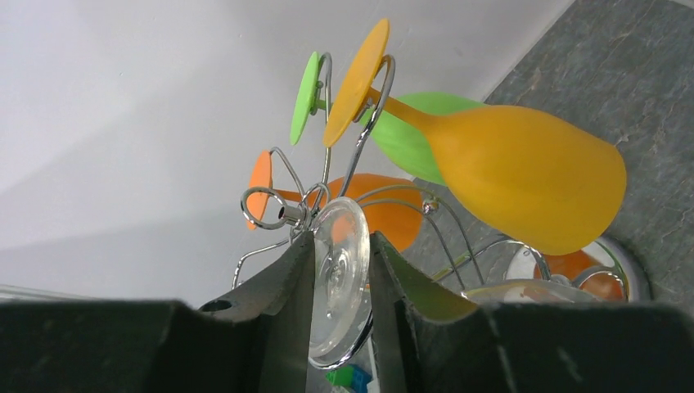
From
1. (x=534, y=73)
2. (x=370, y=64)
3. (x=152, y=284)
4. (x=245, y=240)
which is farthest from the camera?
(x=152, y=284)

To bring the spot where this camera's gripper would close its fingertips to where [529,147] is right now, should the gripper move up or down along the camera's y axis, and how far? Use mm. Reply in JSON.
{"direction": "up", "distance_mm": 44}

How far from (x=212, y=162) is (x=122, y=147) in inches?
6.06

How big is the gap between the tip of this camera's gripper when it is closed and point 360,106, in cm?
6.7

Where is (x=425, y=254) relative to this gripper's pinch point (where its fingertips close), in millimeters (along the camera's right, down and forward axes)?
(141, 81, 464)

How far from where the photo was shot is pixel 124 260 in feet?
2.781

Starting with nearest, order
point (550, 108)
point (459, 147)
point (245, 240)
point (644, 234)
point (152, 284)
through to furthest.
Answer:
point (459, 147) < point (644, 234) < point (550, 108) < point (245, 240) < point (152, 284)

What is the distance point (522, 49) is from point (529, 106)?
11.0 centimetres

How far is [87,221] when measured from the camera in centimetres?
74.7

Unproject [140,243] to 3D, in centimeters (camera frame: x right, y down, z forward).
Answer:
(-47.2, 10.6, 81.0)

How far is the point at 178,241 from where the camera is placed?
82.1cm

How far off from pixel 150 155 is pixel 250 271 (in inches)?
15.73

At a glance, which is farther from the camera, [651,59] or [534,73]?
[534,73]

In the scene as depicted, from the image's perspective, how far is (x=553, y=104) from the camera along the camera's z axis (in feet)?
1.568

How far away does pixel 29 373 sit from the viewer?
0.100 feet

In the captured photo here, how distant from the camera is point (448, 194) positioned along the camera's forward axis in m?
0.607

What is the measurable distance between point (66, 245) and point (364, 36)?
2.589 ft

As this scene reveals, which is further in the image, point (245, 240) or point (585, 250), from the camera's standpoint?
point (245, 240)

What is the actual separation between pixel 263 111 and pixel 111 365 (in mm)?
611

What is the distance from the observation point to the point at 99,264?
2.791ft

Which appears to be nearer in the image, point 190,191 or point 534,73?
point 534,73

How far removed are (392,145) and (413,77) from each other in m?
0.358

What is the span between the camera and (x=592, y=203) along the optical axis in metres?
0.199

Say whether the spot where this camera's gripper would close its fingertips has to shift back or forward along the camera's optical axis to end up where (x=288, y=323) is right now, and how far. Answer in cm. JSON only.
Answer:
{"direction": "back", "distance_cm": 7.4}

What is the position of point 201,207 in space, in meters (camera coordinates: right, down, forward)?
(-0.305, 0.021, 0.751)

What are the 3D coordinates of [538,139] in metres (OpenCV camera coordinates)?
(0.107, -0.032, 0.195)

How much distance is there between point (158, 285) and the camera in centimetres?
93.3
